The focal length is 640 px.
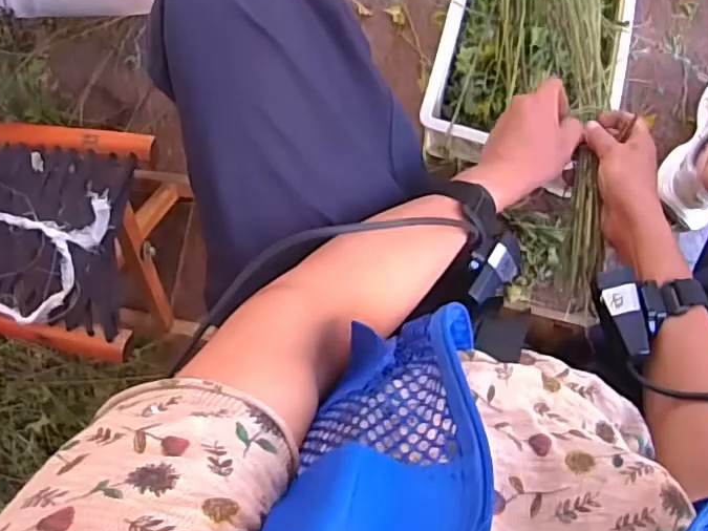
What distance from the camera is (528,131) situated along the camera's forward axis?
526 millimetres

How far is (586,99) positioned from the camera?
589 millimetres

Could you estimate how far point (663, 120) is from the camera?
2.785ft

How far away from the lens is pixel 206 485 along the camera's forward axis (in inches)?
9.09

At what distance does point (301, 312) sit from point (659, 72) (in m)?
0.74

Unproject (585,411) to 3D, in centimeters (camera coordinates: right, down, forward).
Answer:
(14.3, 9.0, 36.7)

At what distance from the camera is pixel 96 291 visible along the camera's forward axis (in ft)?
2.00

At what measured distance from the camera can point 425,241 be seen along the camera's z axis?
0.45m

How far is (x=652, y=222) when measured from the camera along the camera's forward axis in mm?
481

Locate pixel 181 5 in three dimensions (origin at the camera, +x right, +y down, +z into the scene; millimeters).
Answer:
(-118, -183, 414)

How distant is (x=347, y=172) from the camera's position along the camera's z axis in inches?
18.14

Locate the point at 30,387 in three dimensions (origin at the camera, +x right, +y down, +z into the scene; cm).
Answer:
(-47.5, 20.0, 87.4)

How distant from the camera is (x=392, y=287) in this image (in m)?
0.43
